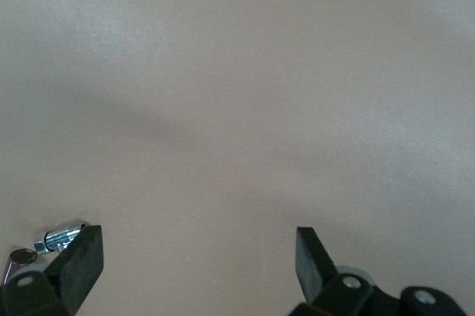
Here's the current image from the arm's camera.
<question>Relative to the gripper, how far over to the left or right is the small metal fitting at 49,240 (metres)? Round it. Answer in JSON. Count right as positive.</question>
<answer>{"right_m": -0.19}</answer>
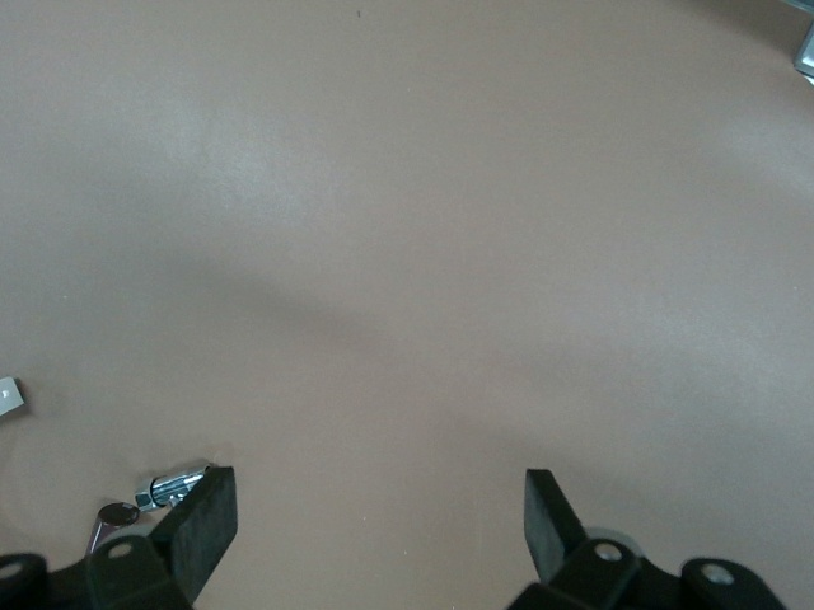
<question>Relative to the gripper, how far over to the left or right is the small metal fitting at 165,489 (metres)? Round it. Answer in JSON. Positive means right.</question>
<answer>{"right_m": -0.18}</answer>
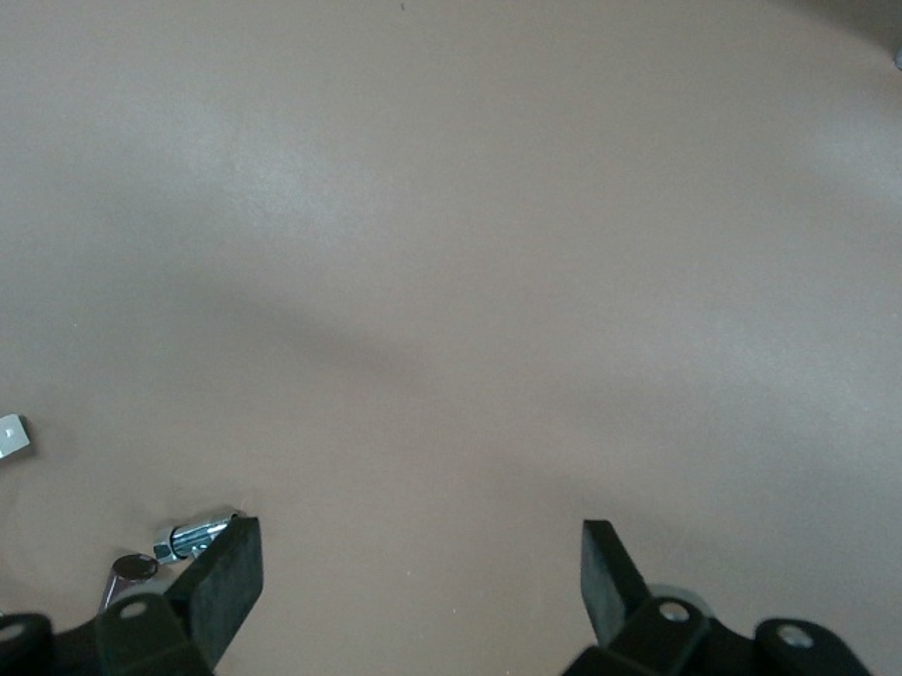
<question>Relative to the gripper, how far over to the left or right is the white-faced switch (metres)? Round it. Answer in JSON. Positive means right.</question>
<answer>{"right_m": -0.31}</answer>
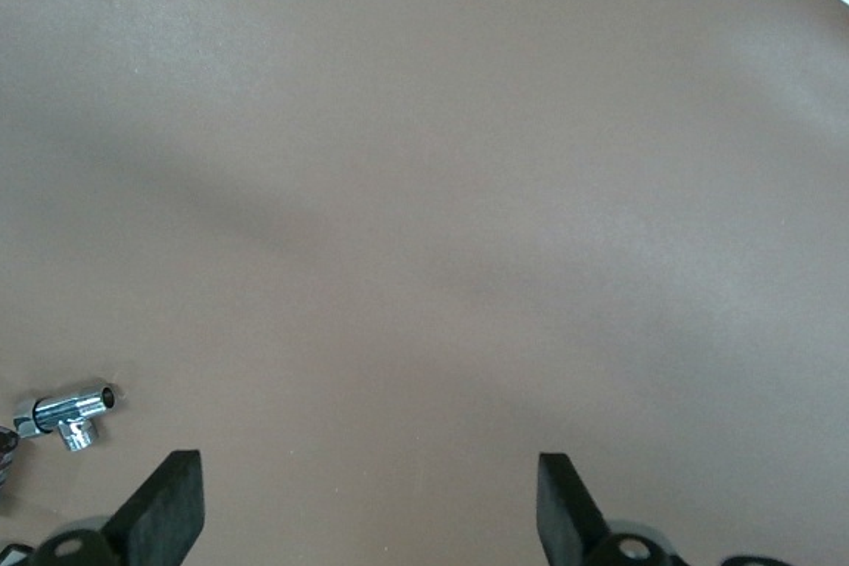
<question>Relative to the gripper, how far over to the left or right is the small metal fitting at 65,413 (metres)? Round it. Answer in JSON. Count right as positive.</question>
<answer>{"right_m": -0.21}</answer>
